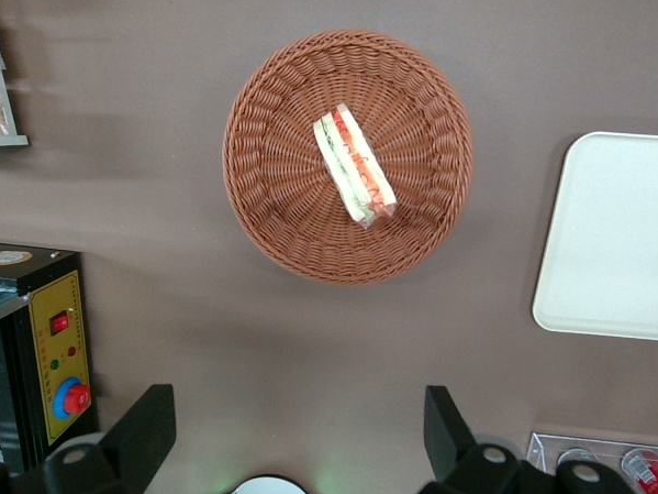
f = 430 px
Is pixel (375,72) in excess of 30 inches from the lens?
=> nope
how far apart pixel (405,164) and pixel (160,427)
Measure in inches. A rough figure will do.
=> 18 inches
Depth to pixel (152,376), please. Measure in inches. A rough figure will do.
=> 26 inches
How far back from the lens is pixel (405,164)? Measure in inches. A rough figure will do.
=> 21 inches
camera to pixel (49,158) distance pls
Measure in inches. A rough figure will do.
=> 23 inches
distance from camera to pixel (160,427)? Measure in inches. A rough figure will do.
=> 5 inches
pixel (576,139) or pixel (223,436) nearer to camera
=> pixel (576,139)
